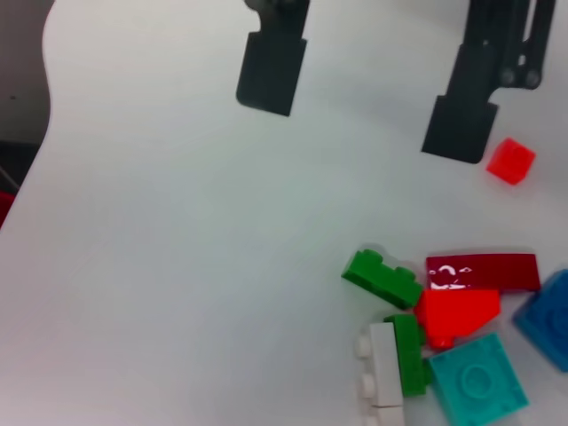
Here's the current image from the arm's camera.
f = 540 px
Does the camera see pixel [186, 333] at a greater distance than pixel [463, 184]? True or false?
false
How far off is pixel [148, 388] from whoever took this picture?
21.2 centimeters
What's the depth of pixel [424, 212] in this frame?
24.8 centimeters
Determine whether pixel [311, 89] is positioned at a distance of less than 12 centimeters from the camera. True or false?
false
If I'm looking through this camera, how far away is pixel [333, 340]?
22.6 centimeters
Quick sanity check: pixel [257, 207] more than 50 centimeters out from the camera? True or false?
false
